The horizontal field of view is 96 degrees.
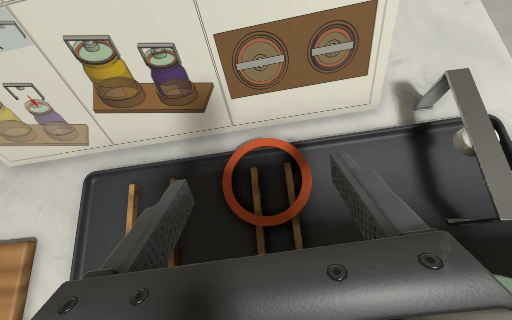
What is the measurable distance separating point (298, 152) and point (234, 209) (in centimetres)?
7.8

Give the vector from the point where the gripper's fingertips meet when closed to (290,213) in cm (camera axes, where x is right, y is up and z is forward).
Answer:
(2.8, -3.3, 4.5)

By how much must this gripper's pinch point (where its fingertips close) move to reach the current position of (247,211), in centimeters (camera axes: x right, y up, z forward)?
(-0.9, -3.3, 5.1)

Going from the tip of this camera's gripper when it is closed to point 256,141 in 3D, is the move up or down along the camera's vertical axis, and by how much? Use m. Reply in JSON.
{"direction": "up", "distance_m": 0.031}

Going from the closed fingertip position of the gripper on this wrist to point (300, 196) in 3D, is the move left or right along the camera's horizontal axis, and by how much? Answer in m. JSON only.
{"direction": "right", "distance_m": 0.037}

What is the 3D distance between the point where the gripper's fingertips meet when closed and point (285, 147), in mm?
72

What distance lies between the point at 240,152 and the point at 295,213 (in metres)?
0.076

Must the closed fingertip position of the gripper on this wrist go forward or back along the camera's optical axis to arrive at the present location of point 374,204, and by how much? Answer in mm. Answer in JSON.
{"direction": "back", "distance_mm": 60}

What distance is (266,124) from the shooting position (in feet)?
0.766

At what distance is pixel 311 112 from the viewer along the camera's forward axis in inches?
8.83

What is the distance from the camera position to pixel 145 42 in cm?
18.2

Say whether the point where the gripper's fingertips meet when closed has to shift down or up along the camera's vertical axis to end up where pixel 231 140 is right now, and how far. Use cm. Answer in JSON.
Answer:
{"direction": "up", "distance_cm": 3.3}

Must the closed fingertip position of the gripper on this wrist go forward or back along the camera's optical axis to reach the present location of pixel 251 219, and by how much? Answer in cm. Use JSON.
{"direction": "forward", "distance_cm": 4.8}

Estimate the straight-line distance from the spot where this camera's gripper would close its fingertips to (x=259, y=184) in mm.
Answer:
68

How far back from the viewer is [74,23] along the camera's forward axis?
0.173m

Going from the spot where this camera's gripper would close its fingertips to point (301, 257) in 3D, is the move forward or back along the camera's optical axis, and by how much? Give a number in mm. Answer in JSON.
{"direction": "back", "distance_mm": 92}

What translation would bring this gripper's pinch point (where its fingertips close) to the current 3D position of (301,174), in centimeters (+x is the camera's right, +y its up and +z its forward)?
(4.1, -0.1, 6.4)

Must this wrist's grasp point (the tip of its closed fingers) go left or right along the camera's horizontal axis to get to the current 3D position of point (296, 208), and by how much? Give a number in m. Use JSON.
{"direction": "right", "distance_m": 0.033}

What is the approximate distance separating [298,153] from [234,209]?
0.077 meters

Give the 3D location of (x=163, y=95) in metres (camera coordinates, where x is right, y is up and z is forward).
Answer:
(-0.085, 0.060, 0.212)
